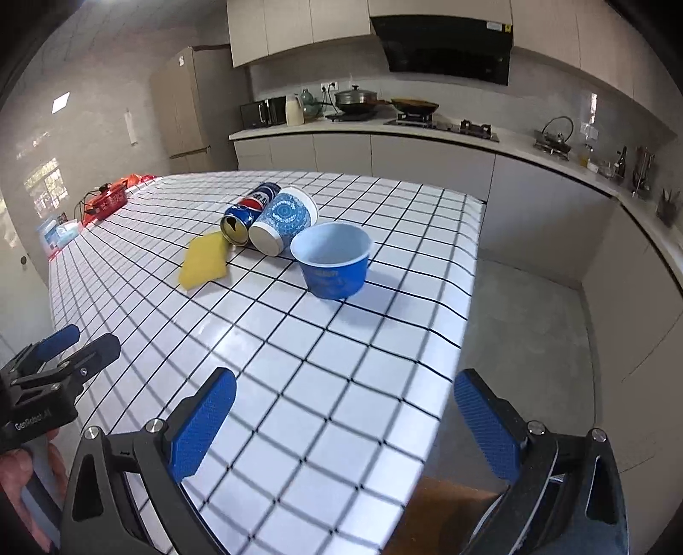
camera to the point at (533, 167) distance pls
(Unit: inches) 40.3in
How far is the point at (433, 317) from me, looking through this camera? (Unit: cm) 24.7cm
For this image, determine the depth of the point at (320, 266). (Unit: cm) 23.7cm
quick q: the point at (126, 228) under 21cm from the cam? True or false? False
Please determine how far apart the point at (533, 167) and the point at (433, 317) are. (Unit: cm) 142.2cm
